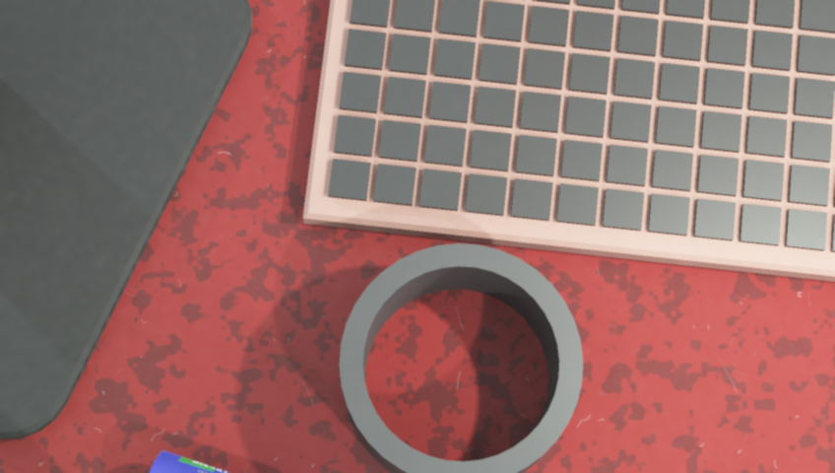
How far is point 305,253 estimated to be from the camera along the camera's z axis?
0.722m

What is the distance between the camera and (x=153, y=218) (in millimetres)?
715

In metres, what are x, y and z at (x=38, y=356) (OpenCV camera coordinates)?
(-0.154, 0.049, 0.701)

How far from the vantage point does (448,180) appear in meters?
0.712

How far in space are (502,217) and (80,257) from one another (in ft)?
0.575

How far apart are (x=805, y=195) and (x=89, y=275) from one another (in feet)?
0.978

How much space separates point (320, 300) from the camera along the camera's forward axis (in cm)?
71.8

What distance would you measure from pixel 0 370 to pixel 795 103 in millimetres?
347

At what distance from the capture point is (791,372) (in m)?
0.714

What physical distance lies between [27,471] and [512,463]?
201 mm

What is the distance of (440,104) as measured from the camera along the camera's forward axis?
2.359 ft

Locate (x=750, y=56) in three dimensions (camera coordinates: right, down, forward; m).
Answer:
(0.141, -0.076, 0.729)

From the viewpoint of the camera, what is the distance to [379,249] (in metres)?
0.723

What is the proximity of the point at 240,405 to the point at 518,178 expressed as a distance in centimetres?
14.8

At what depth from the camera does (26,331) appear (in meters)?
0.703

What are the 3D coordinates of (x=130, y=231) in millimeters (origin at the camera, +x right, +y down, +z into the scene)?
(-119, -2, 713)

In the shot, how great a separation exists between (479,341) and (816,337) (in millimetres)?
141

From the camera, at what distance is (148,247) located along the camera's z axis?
0.722 meters
